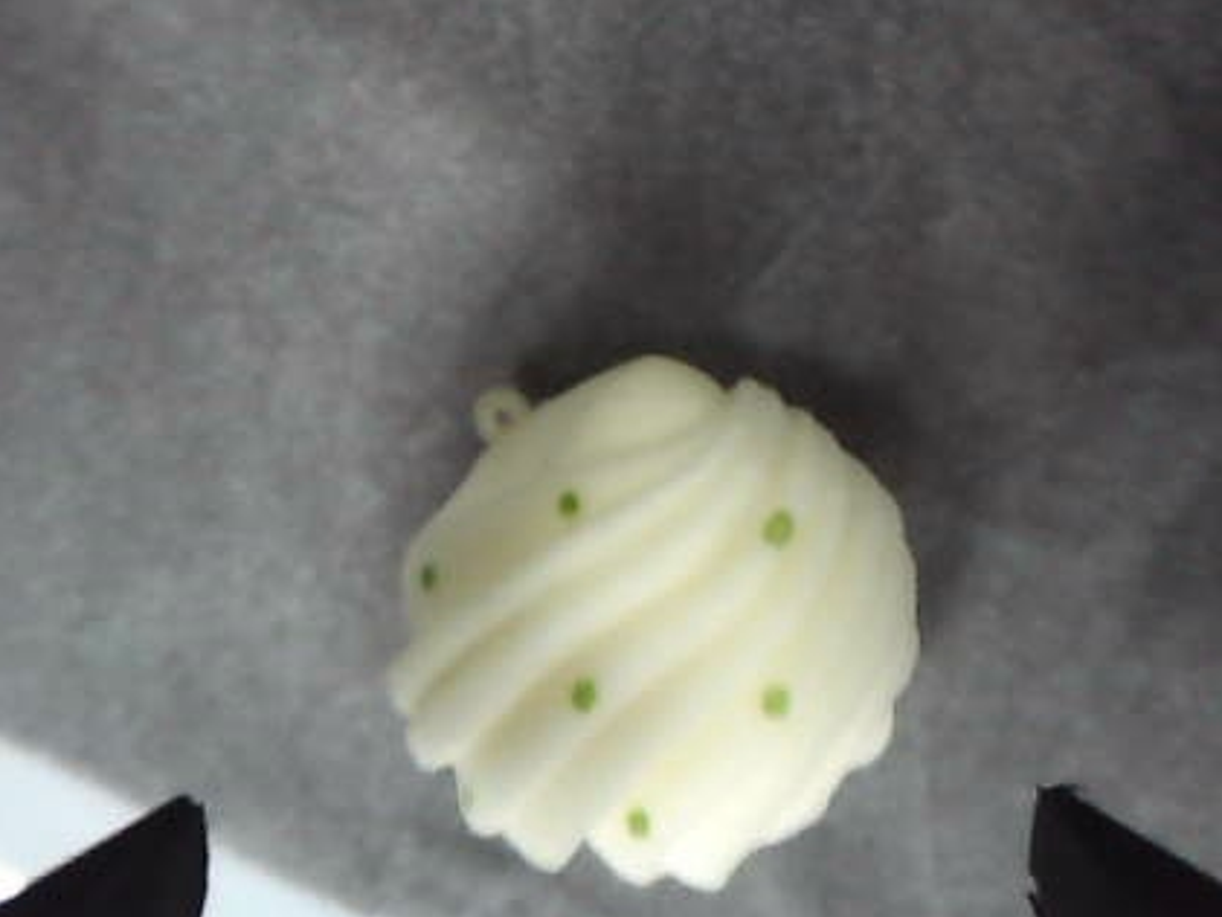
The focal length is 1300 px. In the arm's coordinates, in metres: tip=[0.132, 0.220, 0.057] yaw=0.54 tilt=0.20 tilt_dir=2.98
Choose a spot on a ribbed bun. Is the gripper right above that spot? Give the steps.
Ribbed bun: pixel (660, 619)
Where the gripper would land: (643, 793)
Gap right in the image ≈ 0.001 m
Gap up in the image ≈ 0.018 m
Image right, in the arm's axes = (cos(yaw), sin(yaw)) = (cos(0.54), sin(0.54)) = (0.858, 0.514)
Image up, in the arm's axes = (-sin(yaw), cos(yaw)) = (-0.514, 0.858)
Move = gap right * image right + gap up * image up = 0.001 * (0.858, 0.514) + 0.018 * (-0.514, 0.858) = (-0.008, 0.016) m
Target = tip + move = (0.132, 0.220) + (-0.008, 0.016) = (0.124, 0.236) m
Distance to move = sqrt((-0.008)^2 + 0.016^2) = 0.018 m
Lined up (within 0.02 m)? 0.018 < 0.02, so yes
